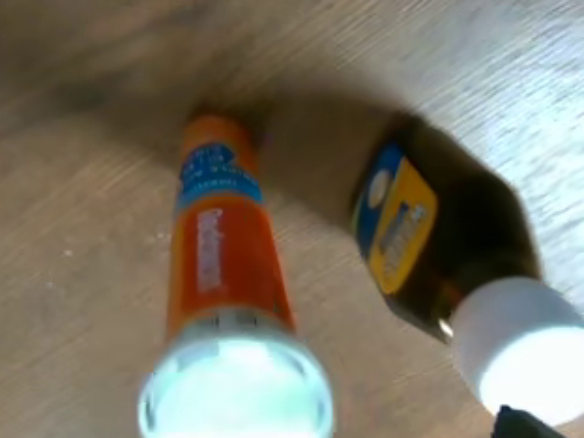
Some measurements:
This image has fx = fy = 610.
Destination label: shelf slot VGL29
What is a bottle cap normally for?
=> It closes the container so the contents don't spill out.
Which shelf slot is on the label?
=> The label gives shelf slot VGL29.
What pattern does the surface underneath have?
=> It has a streaky wood grain running diagonally.
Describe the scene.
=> Two capped containers are seen from above on a brown wooden surface. The left one is orange with a blue band, and the right one is dark brown with a yellow and blue label. Both have pale caps that look very bright in the light.
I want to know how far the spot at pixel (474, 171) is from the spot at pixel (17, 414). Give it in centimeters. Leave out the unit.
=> 22.5
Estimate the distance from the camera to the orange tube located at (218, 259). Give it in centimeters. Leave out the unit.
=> 12.5
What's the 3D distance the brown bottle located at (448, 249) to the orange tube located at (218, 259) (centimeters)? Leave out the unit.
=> 7.0
